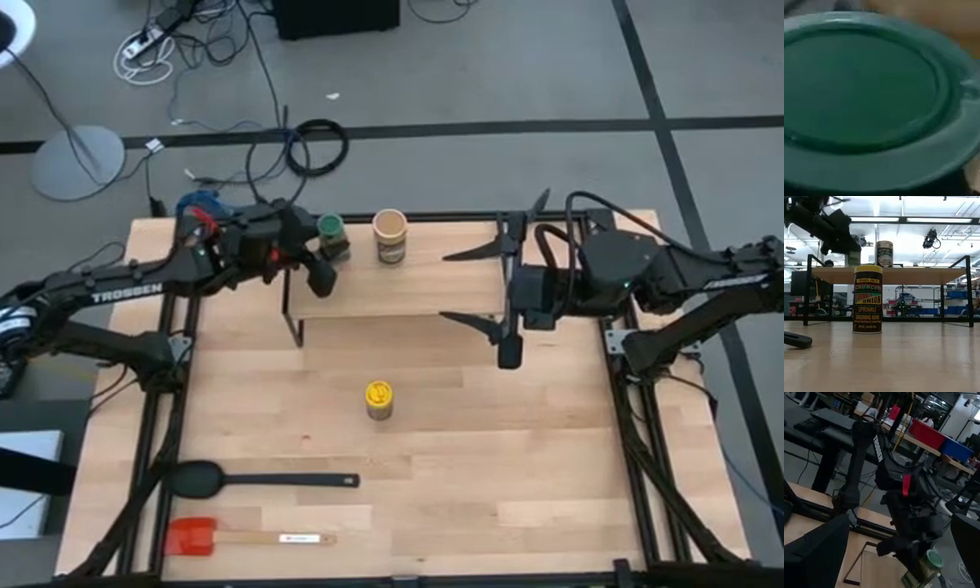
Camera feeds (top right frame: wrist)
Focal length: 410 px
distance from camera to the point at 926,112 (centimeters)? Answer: Measured from the camera, the point at 926,112 is 6.6 centimeters away.
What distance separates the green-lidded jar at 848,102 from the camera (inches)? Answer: Along the camera's viewing axis, the green-lidded jar at 848,102 is 2.6 inches out.
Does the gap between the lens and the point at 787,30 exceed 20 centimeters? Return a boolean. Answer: false
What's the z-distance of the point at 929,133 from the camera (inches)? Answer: Looking through the camera, the point at 929,133 is about 2.5 inches away.
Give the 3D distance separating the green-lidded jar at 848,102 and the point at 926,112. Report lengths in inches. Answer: A string stretched from the green-lidded jar at 848,102 to the point at 926,112 would measure 0.5 inches.
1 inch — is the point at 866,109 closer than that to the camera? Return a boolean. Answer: false
